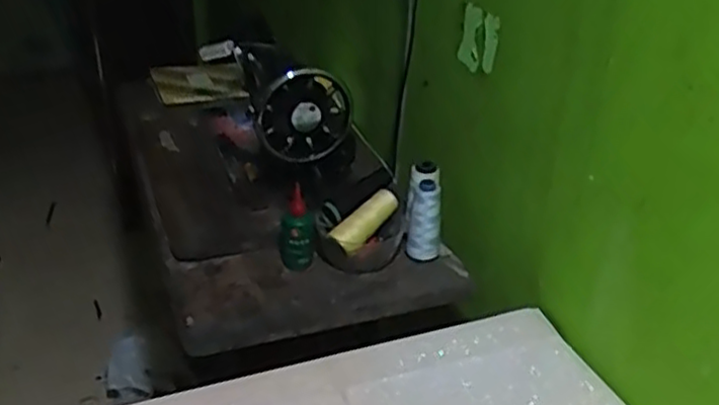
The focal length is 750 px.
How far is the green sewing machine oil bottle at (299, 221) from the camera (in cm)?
98.6
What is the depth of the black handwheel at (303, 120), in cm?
105.1
